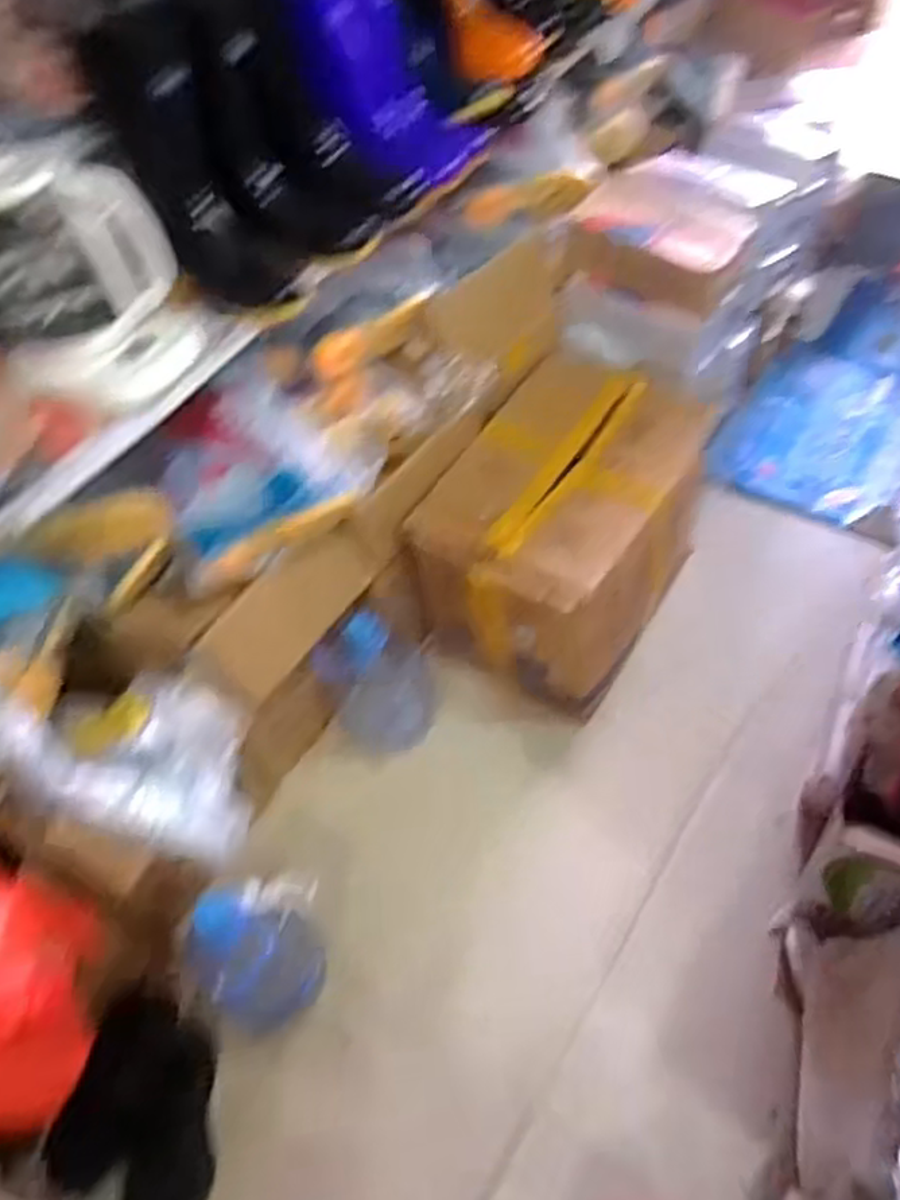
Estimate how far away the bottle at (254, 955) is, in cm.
122.4
